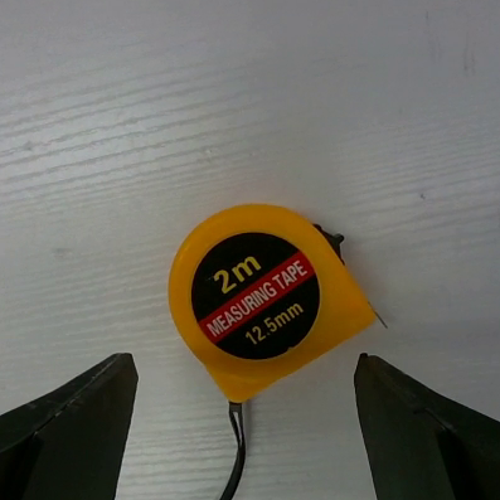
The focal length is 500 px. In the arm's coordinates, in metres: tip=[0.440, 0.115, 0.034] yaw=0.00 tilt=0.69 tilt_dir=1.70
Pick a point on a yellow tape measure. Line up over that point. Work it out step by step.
Yellow tape measure: pixel (266, 289)
Spot straight below the gripper: (246, 357)
Offset right in the picture ≈ 0.007 m
Offset up in the picture ≈ 0.022 m
Picture right, in the arm's axes = (cos(yaw), sin(yaw)) = (cos(0.00), sin(0.00)) = (1.000, 0.000)
Picture up, in the arm's axes = (-sin(yaw), cos(yaw)) = (0.000, 1.000)
Move = offset right × picture right + offset up × picture up = 0.007 × (1.000, 0.000) + 0.022 × (0.000, 1.000) = (0.007, 0.022) m
New position = tip + move = (0.440, 0.115) + (0.007, 0.022) = (0.447, 0.137) m
Distance to move = √(0.007² + 0.022²) = 0.023 m
Lined up before moving (within 0.02 m)? 0.023 ≥ 0.02, so no
